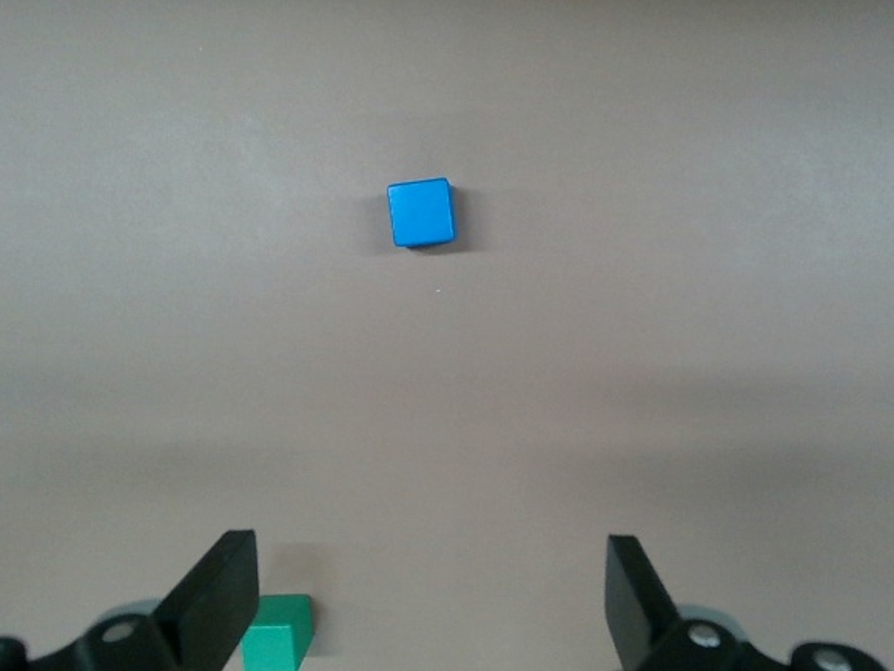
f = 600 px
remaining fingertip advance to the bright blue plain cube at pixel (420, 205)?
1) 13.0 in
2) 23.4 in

1

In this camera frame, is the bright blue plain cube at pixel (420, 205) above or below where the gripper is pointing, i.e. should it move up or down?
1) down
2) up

2

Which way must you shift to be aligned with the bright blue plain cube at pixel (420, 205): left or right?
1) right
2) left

2

